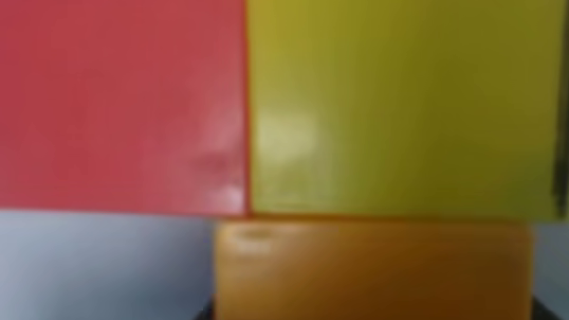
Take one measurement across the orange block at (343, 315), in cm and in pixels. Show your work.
True size ≈ 4.0 cm
Endpoints: (215, 315), (530, 315)
Apparent size = 530 − 215 = 315 px
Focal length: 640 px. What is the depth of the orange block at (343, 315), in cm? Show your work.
Depth = focal length × true size / apparent size = 640 × 4.0 / 315 = 8.1 cm
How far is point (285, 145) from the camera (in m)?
0.074
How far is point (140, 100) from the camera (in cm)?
7.3
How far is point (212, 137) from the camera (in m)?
0.074
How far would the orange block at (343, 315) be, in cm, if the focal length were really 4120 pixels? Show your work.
Depth = focal length × true size / apparent size = 4120 × 4.0 / 315 = 52.3 cm
